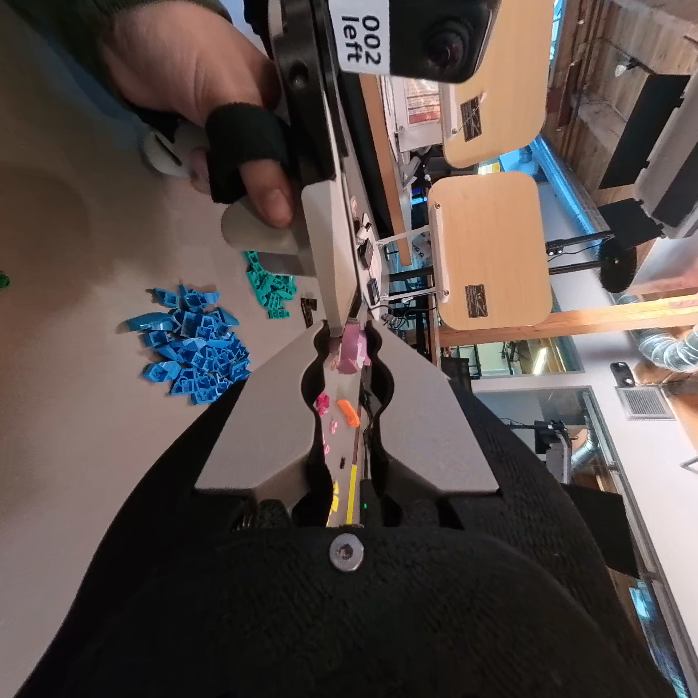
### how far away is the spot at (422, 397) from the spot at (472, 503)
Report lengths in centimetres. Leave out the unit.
3.3

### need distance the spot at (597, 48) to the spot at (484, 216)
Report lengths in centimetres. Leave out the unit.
641.0

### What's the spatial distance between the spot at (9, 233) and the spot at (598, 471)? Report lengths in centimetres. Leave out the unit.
497.5

